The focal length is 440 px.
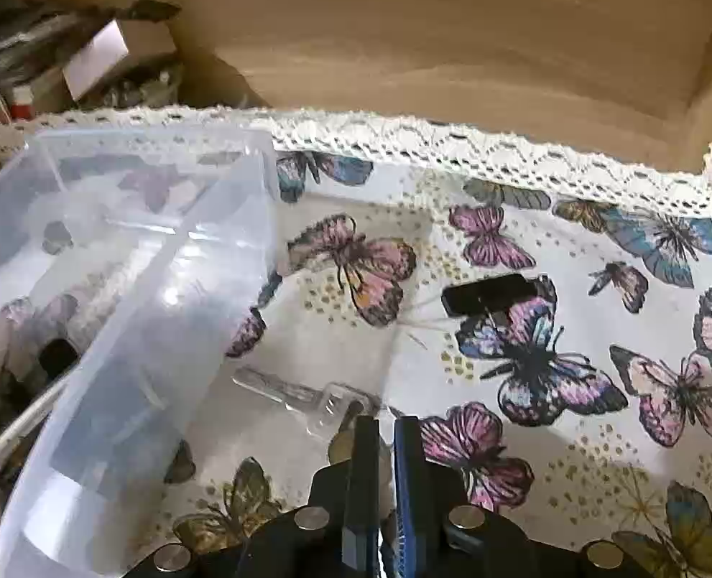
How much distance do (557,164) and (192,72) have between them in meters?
0.313

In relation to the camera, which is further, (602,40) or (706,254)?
(602,40)

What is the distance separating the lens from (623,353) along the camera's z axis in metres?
0.184

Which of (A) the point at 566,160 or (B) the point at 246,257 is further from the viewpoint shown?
(A) the point at 566,160

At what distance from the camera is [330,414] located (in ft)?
0.567

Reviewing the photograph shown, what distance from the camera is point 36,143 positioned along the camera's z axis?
203 millimetres

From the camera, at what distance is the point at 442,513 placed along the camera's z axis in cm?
7.8

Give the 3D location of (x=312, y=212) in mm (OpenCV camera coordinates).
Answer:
(-25, -44, 253)

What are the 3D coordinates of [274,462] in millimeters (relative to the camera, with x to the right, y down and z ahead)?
(-32, 66, 159)

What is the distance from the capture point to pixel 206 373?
182 millimetres

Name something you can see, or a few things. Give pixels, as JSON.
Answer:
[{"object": "lace-edged cloth", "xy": [644, 350]}]

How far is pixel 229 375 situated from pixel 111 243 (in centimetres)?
13.0

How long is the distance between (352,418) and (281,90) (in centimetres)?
29.6

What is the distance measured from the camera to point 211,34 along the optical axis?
0.322m

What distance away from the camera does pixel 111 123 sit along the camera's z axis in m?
0.279

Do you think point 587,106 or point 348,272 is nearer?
point 348,272

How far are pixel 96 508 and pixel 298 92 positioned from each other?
1.116 ft

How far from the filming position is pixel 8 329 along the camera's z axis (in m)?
0.170
